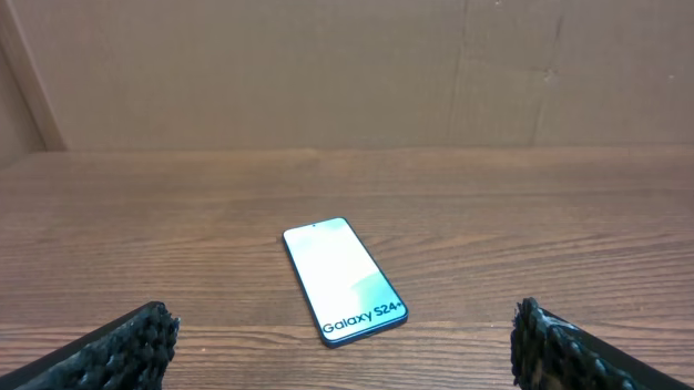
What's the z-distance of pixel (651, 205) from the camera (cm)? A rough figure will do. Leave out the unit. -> 45
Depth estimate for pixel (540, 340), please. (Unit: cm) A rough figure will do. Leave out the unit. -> 8
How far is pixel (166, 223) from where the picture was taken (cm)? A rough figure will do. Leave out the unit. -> 43
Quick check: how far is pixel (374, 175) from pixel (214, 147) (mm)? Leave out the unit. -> 294
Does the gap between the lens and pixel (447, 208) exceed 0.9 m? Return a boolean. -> false
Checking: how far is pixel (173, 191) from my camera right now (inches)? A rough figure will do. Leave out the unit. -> 20
